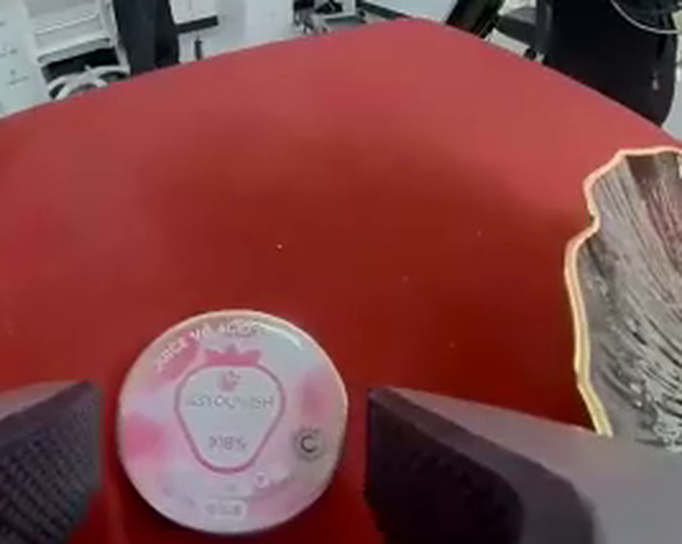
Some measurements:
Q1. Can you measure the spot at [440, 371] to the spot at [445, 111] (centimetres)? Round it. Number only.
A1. 21

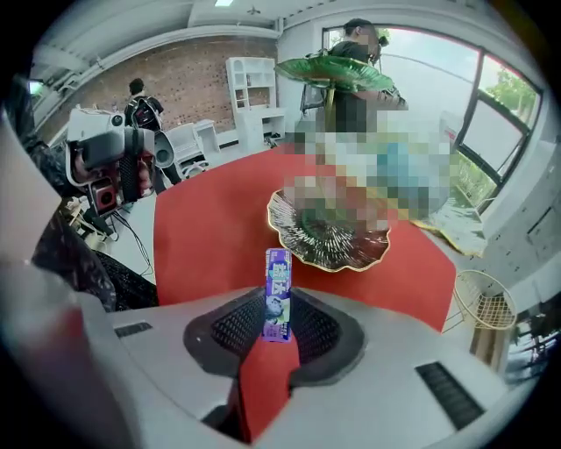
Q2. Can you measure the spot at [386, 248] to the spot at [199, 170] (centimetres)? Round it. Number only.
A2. 275

